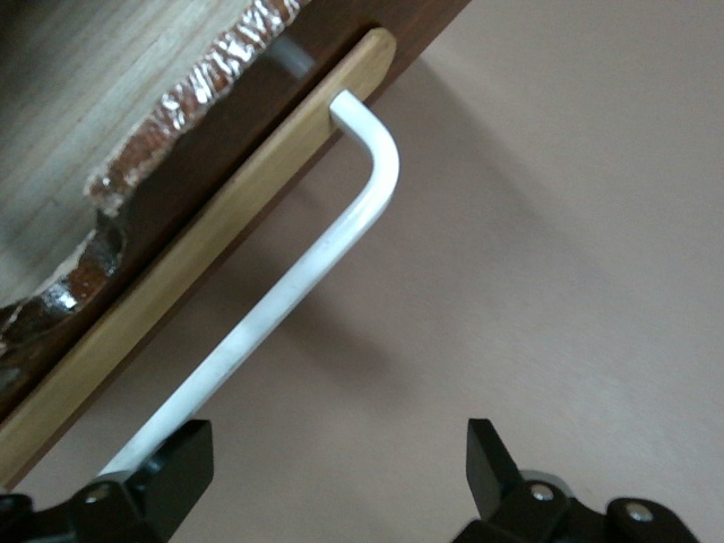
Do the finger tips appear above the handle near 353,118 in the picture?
no
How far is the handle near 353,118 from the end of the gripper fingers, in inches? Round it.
5
